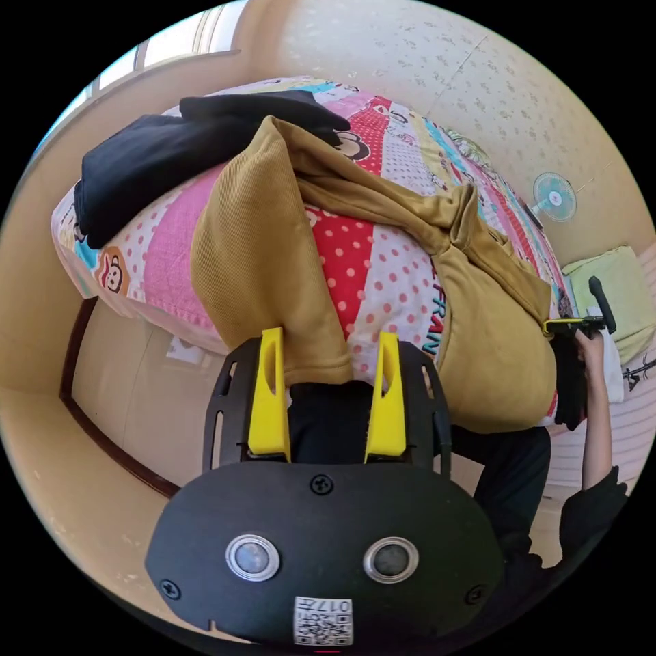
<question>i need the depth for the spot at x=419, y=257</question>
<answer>21 cm</answer>
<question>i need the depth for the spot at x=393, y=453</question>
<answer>6 cm</answer>
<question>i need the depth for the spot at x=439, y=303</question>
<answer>20 cm</answer>
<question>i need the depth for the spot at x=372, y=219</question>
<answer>19 cm</answer>
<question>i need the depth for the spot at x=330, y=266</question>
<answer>17 cm</answer>
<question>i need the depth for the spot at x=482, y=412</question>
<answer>22 cm</answer>
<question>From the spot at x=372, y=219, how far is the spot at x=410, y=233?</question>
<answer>5 cm</answer>
